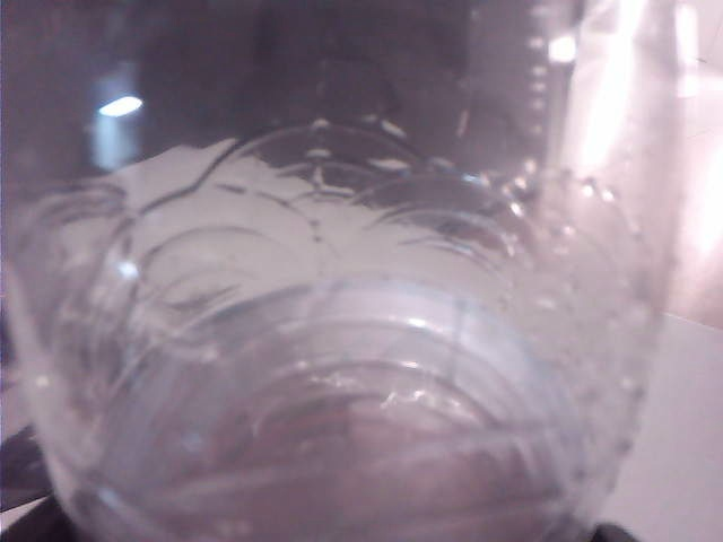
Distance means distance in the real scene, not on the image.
Let me check the distance from the spot at <680, 494> to the spot at <685, 396>. Answer: 0.060 m
Of the two, the spot at <681, 421> and the spot at <680, 494>, which is closest to the camera? Answer: The spot at <680, 494>
From the camera, how far is the spot at <703, 430>? Answer: 0.234 m
I need the actual distance from the spot at <3, 489> to the spot at <661, 497>, not the on-screen one. Answer: 0.256 m
How far does the spot at <661, 497> lie from the point of view of this shot? Answer: 0.205 m
does the camera sit more than 0.3 m from the spot at <3, 489>
Write 1 for yes and 0 for no. Answer: 0
In terms of distance from the camera, by what margin does the spot at <685, 396> exceed the spot at <704, 472>? Answer: 0.036 m
